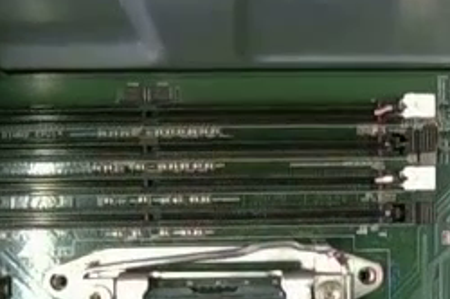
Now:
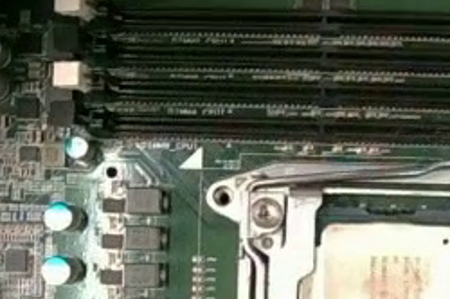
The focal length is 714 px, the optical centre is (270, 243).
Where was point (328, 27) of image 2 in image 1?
[149, 121]
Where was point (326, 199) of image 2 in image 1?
[153, 282]
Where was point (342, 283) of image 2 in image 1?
out of view
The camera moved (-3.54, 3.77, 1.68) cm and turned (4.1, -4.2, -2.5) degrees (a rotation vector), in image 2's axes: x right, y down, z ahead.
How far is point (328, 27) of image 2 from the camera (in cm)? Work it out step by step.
In image 1: (149, 121)
Lens distortion: small
Without the rotation = (149, 121) rotated by (-4.1, 4.2, 2.5) degrees = (207, 170)
Shift in y = 170 - 27 = 143 px
Pixels from centre = 170 - 243 = -73 px
Depth = (focal length · move down - pixels from centre · move ahead) / shift = (714 · 3.77 - (-73) · 1.68) / 143 = (2691.78 - (-122.64)) / 143 = 2814.42 / 143 = 19.7 cm
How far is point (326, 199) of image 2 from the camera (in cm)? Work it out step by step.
In image 1: (153, 282)
Lens distortion: small
Without the rotation = (153, 282) rotated by (-4.1, 4.2, 2.5) degrees = (203, 329)
Shift in y = 329 - 199 = 130 px
Pixels from centre = 329 - 243 = 86 px
Depth = (focal length · move down - pixels from centre · move ahead) / shift = (714 · 3.77 - 86 · 1.68) / 130 = (2691.78 - 144.48) / 130 = 2547.3 / 130 = 19.6 cm
